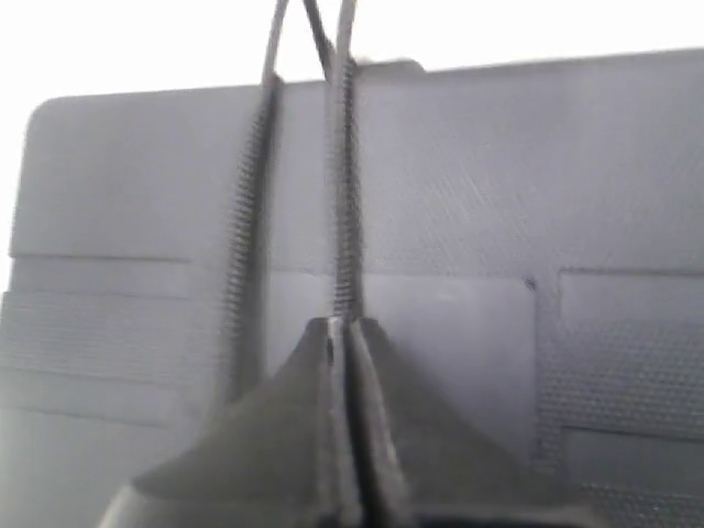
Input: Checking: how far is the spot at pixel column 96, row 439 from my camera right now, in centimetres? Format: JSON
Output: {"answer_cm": 16.7}
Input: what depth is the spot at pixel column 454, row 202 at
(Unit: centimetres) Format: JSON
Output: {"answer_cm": 15.0}
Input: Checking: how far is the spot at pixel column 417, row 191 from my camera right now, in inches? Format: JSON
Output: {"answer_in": 6.0}
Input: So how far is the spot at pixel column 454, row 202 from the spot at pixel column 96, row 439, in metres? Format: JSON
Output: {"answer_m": 0.130}
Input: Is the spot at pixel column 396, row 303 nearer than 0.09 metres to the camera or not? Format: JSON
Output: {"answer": false}
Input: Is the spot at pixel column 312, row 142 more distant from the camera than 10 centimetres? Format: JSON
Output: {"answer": true}
